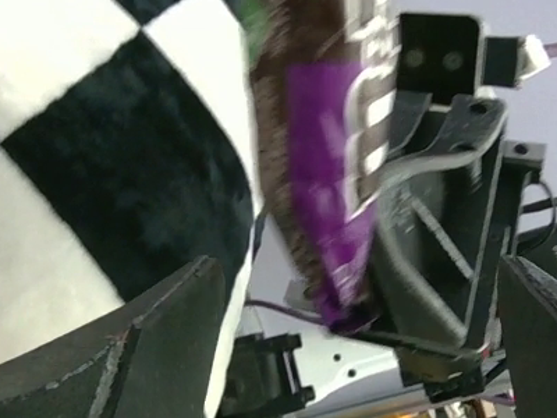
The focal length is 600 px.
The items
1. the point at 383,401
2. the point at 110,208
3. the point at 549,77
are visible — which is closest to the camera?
the point at 110,208

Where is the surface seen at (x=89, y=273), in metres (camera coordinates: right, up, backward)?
(-0.090, -0.031, -0.306)

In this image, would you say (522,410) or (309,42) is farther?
(522,410)

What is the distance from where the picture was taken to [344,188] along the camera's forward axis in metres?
0.112

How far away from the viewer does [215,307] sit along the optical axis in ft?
0.504

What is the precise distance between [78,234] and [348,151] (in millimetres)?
222

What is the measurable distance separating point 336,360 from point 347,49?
462mm

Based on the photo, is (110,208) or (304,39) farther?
(110,208)

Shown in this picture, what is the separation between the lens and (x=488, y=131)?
0.707 feet

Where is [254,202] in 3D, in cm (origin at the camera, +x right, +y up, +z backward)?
(-1.7, 0.5, -45.4)

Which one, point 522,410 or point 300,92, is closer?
point 300,92

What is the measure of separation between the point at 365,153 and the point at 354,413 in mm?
849

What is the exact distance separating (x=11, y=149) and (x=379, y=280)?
0.194 m

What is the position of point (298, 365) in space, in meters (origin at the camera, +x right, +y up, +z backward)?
(0.019, -0.137, -0.534)

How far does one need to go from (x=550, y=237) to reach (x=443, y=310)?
0.433 feet

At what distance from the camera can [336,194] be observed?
11.1cm

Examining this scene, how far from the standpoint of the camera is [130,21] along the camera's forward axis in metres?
0.391

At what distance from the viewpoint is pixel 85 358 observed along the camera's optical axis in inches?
3.59

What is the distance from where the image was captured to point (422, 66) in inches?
10.56

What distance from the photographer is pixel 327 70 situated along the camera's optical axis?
10.3cm

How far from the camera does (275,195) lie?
0.115 meters

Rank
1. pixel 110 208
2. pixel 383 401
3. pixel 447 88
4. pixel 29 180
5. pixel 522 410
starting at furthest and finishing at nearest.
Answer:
pixel 383 401, pixel 110 208, pixel 29 180, pixel 447 88, pixel 522 410

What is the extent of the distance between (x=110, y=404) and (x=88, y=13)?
1.040ft
